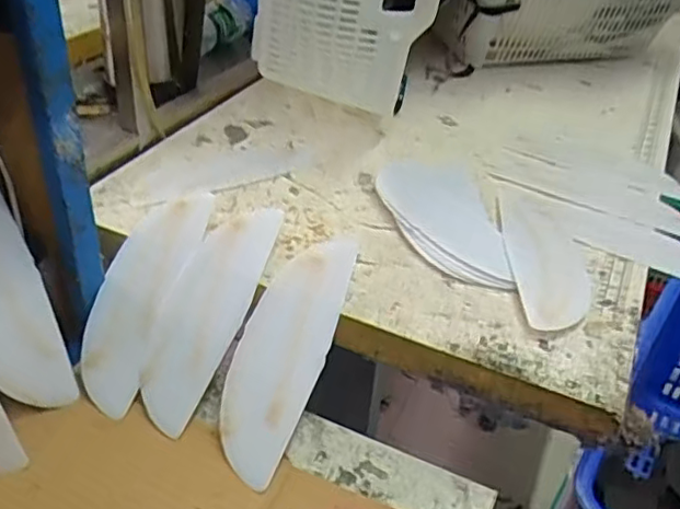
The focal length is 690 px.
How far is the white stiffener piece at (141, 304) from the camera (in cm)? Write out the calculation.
Opposite edges: (198, 193), (104, 414)
Real span ≈ 21.5 cm
Span in the image = sqrt((198 - 104)^2 + (414 - 193)^2) = 240 px
Distance from the camera = focal length * real span / span in the image = 690 * 21.5 / 240 = 61.8 cm
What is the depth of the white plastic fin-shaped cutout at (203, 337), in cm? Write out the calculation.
Opposite edges: (269, 208), (158, 430)
Real span ≈ 21.6 cm
Span in the image = sqrt((269 - 158)^2 + (430 - 208)^2) = 248 px
Distance from the camera = focal length * real span / span in the image = 690 * 21.6 / 248 = 60.1 cm
